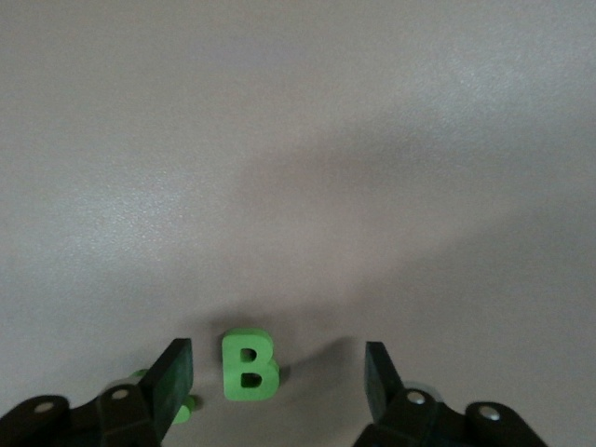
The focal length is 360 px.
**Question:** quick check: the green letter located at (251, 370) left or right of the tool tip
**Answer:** Left

